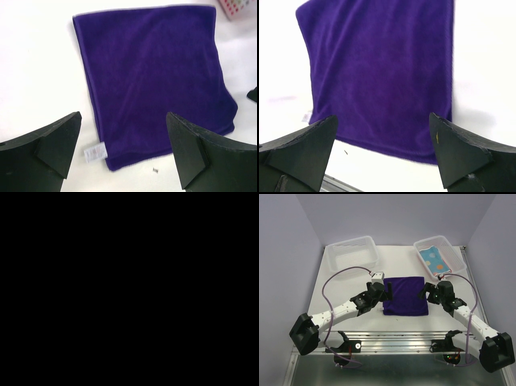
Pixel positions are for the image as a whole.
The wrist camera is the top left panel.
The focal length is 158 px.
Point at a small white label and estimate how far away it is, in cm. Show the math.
Location: (95, 152)
Endpoints: (84, 155), (106, 149)
Size in the image = sqrt((106 - 84)^2 + (155 - 149)^2) = 23 px
True size: about 3.6 cm
Depth = focal length * true size / size in the image = 158 * 3.6 / 23 = 24.7 cm
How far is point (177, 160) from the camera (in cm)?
11.9
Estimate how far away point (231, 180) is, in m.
0.060
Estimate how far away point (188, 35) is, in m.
0.329
